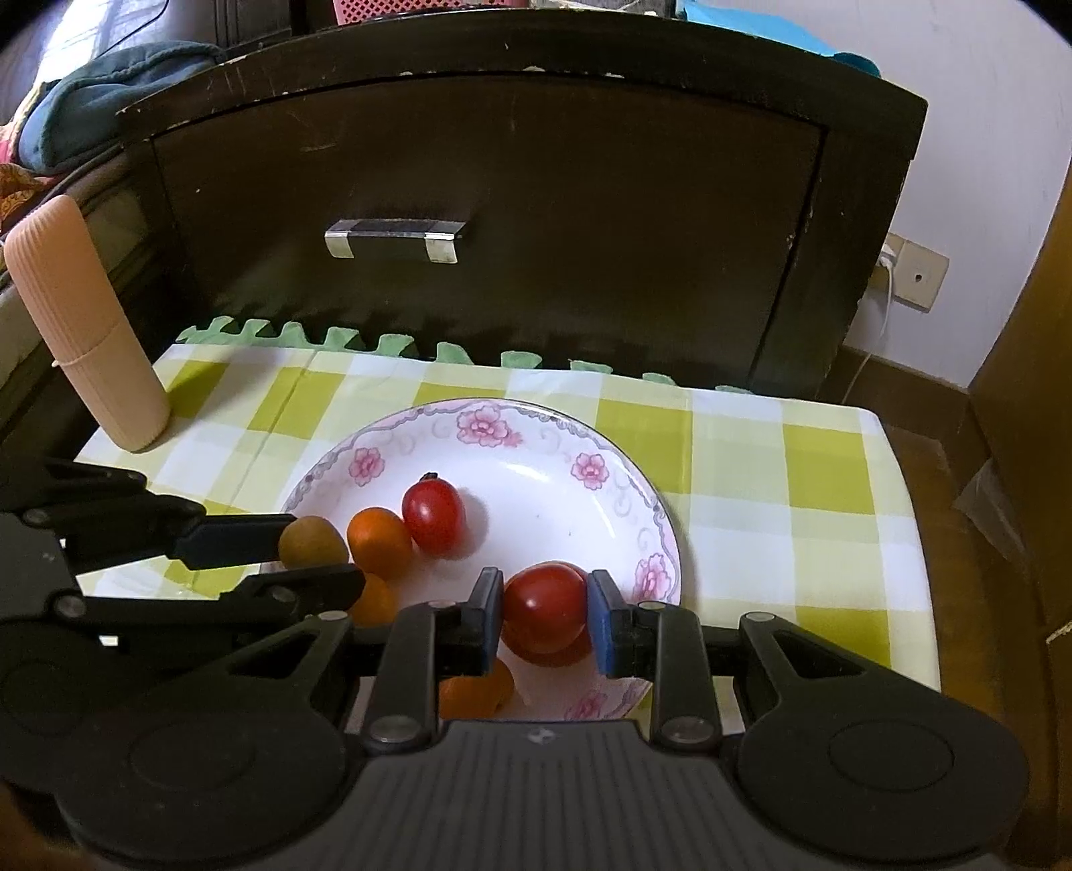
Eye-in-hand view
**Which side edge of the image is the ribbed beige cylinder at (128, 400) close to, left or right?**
left

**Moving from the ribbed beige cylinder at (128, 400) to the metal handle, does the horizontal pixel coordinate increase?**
yes

